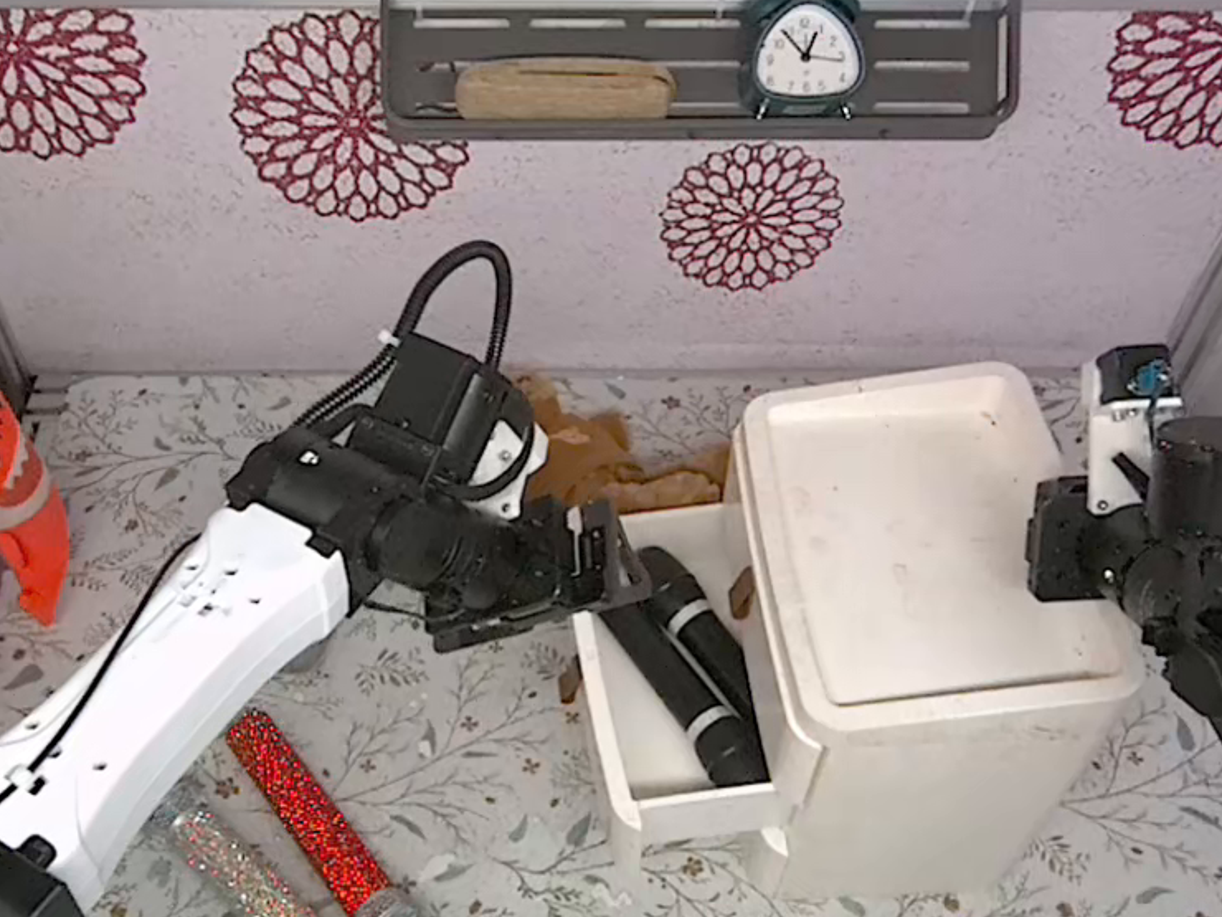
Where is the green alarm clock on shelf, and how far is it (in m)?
(805, 43), 0.918 m
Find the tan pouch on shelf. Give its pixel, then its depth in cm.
(483, 90), 90.4 cm
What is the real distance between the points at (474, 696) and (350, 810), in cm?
13.6
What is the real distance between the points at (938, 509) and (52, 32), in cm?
78.1
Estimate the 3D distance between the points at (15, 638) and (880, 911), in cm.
73.2
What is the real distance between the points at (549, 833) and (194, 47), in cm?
69.0
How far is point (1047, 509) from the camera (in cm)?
69.6
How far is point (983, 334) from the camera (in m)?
1.259
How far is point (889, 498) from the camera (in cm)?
82.8
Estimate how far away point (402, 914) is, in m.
0.851
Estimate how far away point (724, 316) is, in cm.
124.3
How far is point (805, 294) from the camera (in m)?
1.226
